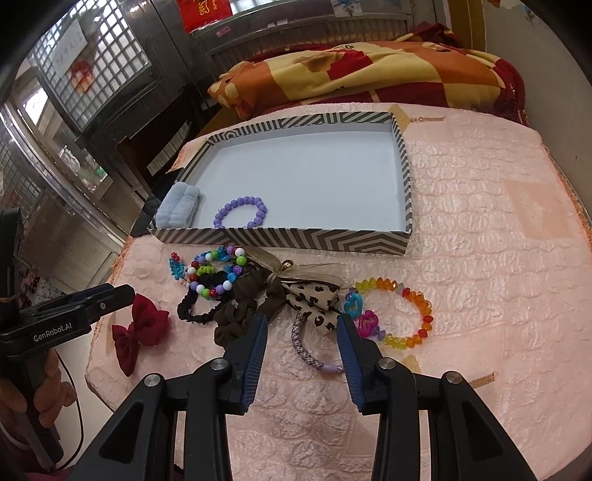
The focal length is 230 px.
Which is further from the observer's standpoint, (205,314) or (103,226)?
(103,226)

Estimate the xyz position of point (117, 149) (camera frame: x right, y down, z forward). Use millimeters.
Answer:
(-418, -260, 353)

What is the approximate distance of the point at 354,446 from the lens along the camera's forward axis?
13.2cm

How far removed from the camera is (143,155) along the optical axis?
42.2 cm

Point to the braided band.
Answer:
(300, 346)

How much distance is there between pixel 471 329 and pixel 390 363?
13.9 cm

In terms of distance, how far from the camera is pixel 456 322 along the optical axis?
157 millimetres

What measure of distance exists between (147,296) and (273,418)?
0.757 ft

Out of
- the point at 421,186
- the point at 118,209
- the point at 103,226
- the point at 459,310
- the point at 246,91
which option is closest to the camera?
the point at 459,310

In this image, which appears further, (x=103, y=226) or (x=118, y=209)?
(x=118, y=209)

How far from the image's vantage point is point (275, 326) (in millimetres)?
200

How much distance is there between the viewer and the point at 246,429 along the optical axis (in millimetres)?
157

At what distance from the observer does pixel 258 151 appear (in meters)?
0.346

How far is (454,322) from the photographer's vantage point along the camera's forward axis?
0.521 ft

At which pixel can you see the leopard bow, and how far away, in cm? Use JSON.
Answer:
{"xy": [315, 303], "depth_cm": 18.1}

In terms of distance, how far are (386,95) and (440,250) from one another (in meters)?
0.315

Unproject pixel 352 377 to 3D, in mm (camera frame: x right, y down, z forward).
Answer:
(22, 47, 82)

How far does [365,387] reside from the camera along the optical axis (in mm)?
69

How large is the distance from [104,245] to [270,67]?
2144 millimetres
